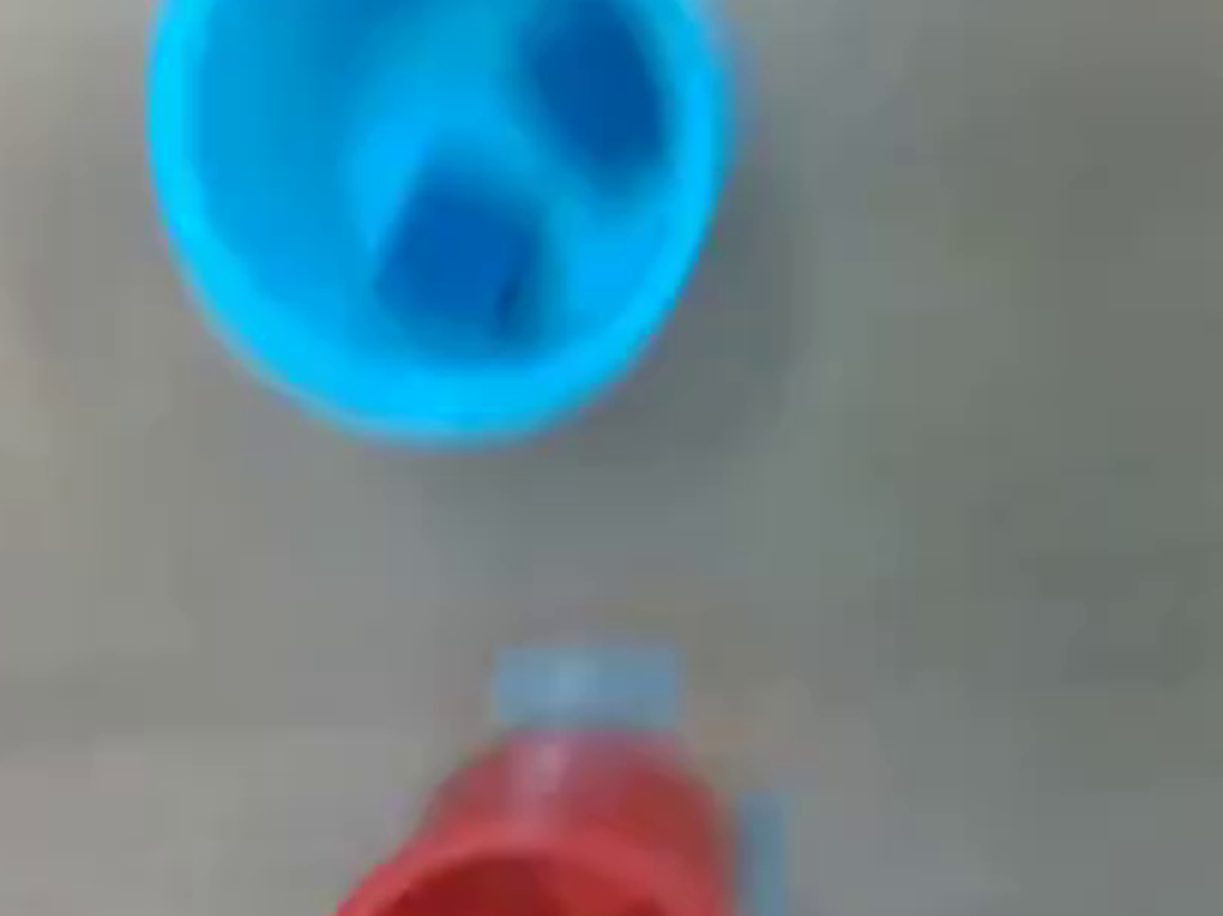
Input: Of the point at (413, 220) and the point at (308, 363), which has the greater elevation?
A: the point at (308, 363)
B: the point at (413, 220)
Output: A
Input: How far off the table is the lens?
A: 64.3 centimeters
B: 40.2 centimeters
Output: B
